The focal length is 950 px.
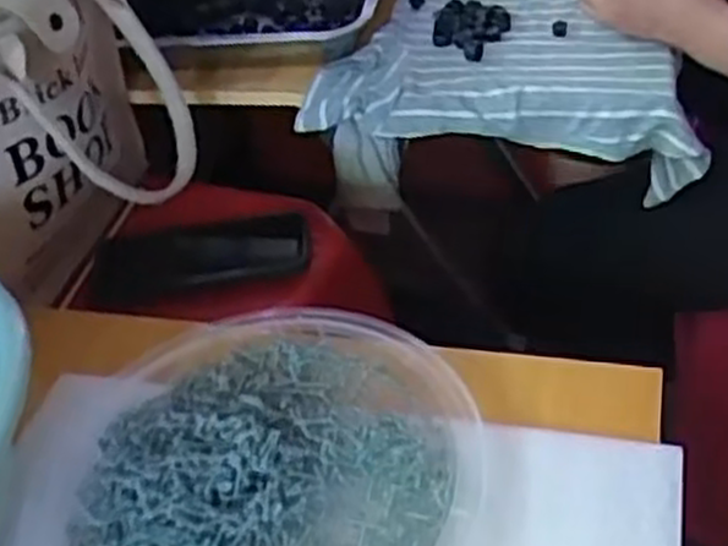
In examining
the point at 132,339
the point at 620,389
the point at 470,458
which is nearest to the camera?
the point at 470,458

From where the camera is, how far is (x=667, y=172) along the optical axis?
75.1 cm

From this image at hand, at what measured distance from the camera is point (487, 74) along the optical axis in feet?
2.488

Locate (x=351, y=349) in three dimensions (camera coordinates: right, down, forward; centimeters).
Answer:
(-0.7, 4.7, 60.3)

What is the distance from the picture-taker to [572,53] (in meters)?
0.767

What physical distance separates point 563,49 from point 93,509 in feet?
1.640

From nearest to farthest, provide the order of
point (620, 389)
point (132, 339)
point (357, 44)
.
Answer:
point (620, 389) → point (132, 339) → point (357, 44)

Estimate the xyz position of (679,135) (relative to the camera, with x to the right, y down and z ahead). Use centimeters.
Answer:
(24.0, -10.4, 70.3)

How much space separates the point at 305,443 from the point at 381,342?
0.085m

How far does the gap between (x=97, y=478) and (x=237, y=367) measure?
102 mm

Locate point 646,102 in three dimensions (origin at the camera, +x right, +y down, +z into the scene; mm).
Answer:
(217, -131, 709)

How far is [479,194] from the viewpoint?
1189mm

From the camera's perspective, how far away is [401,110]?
75.0 centimetres

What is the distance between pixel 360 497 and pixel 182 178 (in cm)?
31.5

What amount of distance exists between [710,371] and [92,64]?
1.909 ft

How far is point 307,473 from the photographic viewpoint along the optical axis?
1.767 feet

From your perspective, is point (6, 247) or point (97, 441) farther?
point (6, 247)

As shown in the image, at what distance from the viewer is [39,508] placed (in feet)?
1.802

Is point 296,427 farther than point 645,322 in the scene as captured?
No

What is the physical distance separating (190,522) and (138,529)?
2.6 cm

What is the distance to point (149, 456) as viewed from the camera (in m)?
0.540

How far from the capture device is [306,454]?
0.547m
